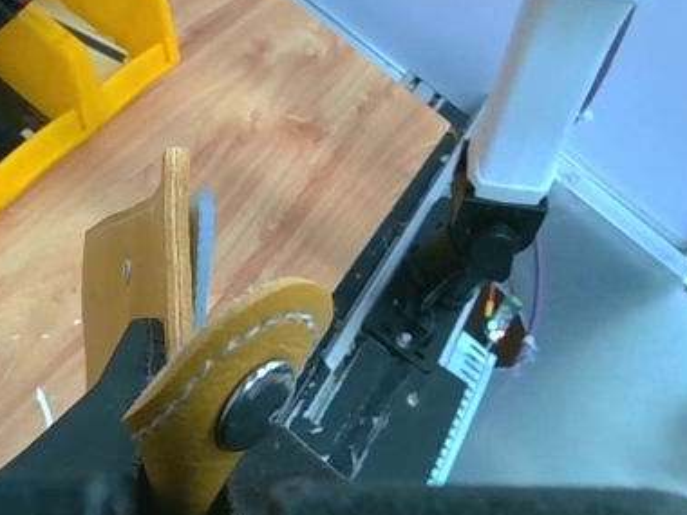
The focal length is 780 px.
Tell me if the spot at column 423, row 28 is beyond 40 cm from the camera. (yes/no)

yes

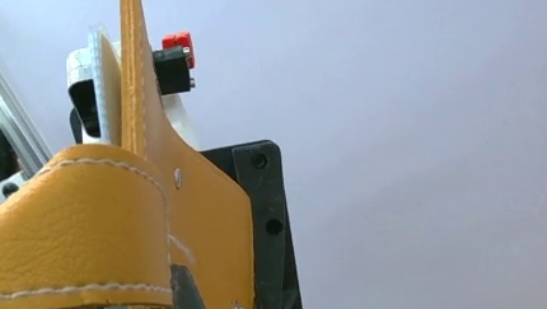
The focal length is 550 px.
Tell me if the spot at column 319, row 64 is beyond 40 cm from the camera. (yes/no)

yes

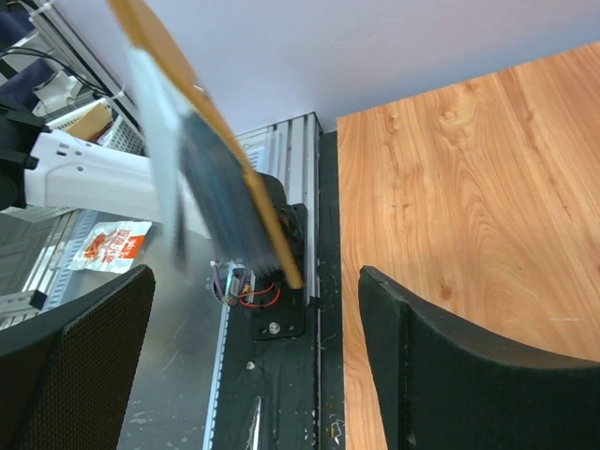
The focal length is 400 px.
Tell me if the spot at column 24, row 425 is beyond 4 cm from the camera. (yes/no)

yes

